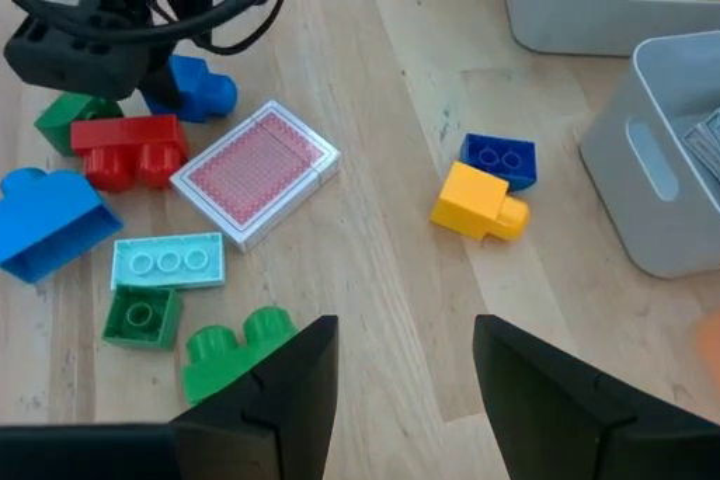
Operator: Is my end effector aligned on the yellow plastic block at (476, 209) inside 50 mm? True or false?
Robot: false
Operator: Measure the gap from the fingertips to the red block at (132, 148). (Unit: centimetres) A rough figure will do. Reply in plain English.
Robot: Distance from the claw tips to the red block at (132, 148) is estimated at 25 cm.
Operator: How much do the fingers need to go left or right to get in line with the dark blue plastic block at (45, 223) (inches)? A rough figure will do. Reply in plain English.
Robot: Measured sideways from the fingers, the position of the dark blue plastic block at (45, 223) is 7 in left.
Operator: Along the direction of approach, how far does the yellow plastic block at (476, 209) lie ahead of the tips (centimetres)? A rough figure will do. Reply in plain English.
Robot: In the pointing direction, the distance still to close between the jaws and the yellow plastic block at (476, 209) is 17 cm.
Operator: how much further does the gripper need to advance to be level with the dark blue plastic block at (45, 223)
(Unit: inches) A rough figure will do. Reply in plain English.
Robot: Depth-wise, along the approach, the dark blue plastic block at (45, 223) lies in front of the fingers by 6 in.
